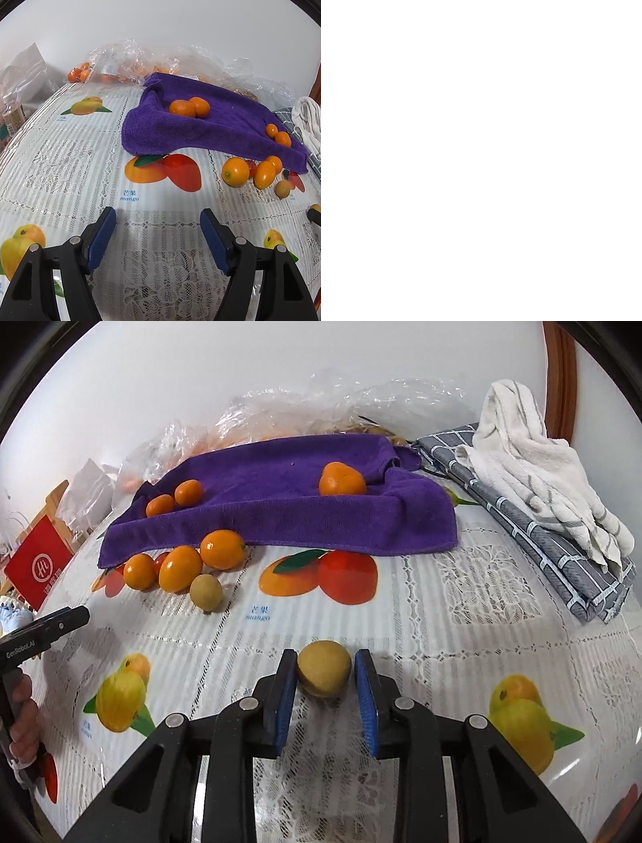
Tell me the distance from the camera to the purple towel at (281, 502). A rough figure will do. It's about 17 cm away.
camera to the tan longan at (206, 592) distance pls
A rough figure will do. It's roughly 15 cm from the lens.
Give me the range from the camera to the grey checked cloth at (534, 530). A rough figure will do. 15 cm.
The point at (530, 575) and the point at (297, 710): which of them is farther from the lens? the point at (530, 575)
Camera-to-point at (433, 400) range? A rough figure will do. Maybe 25 cm.
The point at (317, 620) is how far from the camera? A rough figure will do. Looks like 15 cm.
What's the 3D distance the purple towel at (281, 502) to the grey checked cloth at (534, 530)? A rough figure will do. Roughly 21 cm in a straight line.
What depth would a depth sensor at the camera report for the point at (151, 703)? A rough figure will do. About 11 cm.
